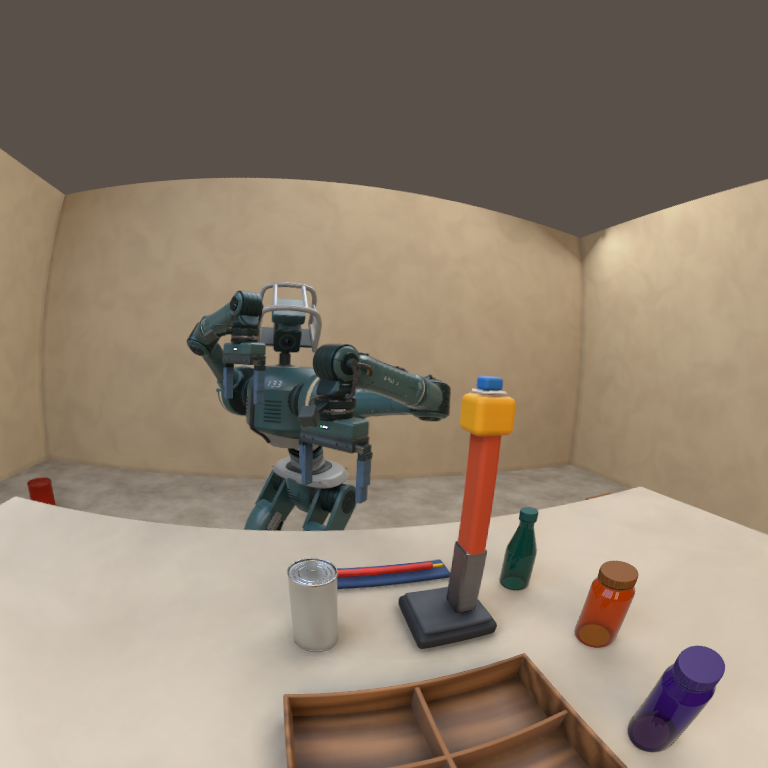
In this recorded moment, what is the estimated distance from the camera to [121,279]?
2719 mm

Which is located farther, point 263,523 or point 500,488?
point 500,488

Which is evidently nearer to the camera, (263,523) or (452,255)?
(263,523)

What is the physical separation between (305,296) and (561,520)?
0.994m

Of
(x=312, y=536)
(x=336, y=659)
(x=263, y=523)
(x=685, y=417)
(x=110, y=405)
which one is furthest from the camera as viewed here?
(x=110, y=405)

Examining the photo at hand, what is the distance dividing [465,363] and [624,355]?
1.864 m

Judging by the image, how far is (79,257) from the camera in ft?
8.380

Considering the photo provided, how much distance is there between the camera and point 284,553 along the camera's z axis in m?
0.657

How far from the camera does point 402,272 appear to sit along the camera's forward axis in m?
3.375

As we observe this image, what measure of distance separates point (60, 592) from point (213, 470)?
301.3 centimetres

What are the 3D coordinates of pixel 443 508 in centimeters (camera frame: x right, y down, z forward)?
(50.0, 104.7, 280.5)

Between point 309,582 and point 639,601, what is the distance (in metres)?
0.592

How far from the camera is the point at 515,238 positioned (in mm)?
3644

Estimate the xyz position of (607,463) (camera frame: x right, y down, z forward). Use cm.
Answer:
(260.2, 92.6, 345.5)

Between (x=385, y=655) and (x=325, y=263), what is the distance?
127.70 inches

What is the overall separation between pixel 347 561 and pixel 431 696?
1.227 ft

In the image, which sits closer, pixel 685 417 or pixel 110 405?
pixel 685 417

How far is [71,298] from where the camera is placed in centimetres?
257.7

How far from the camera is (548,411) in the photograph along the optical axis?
3920mm

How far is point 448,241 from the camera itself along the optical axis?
11.351 ft

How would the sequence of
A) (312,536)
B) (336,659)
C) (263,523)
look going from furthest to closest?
(263,523)
(312,536)
(336,659)

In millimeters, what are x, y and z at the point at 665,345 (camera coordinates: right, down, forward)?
(2822, -386, 2724)

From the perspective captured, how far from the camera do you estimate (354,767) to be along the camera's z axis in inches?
7.92
